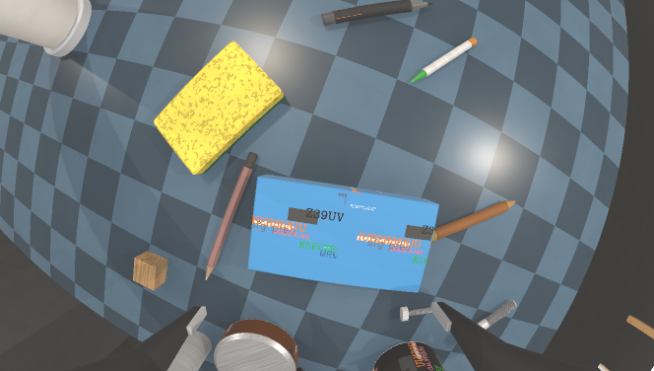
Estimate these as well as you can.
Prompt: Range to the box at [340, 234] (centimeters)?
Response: 22

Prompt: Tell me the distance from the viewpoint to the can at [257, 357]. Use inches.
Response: 9

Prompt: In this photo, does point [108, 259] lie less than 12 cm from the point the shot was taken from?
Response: nope

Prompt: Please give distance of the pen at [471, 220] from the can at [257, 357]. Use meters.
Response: 0.24

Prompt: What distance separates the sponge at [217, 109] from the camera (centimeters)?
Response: 22

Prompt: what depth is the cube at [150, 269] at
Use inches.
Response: 9

